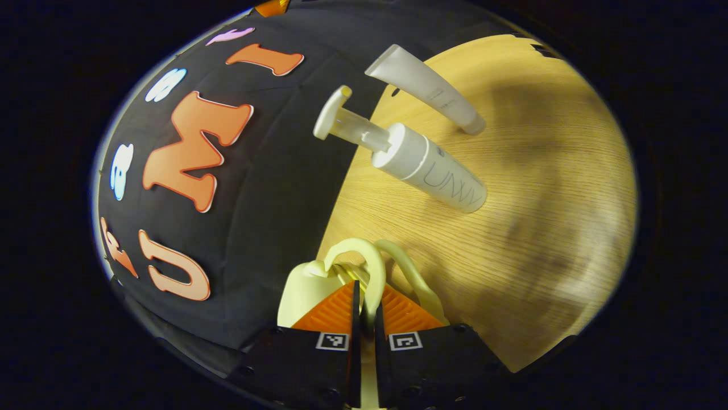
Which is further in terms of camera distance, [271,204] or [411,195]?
[271,204]

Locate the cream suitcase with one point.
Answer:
(307, 287)

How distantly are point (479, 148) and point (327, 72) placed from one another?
564 mm

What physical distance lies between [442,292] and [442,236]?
0.08 m

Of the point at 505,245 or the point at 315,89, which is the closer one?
the point at 505,245

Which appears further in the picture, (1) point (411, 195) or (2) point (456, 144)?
(1) point (411, 195)

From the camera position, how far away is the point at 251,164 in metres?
0.48

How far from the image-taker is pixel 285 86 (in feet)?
1.43

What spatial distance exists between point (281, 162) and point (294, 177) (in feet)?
0.24

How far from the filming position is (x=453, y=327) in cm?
6.2

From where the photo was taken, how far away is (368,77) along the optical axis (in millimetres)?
487

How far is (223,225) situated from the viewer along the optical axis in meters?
0.45

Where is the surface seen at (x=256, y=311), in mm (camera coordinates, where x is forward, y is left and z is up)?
(531, 436, -473)

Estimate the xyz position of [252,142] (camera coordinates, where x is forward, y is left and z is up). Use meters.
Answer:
(0.470, 0.358, 0.240)

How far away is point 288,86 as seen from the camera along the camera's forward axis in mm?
438

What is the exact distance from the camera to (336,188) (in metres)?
0.66

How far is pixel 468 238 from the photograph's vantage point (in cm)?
18.2

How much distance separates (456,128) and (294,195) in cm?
51.7
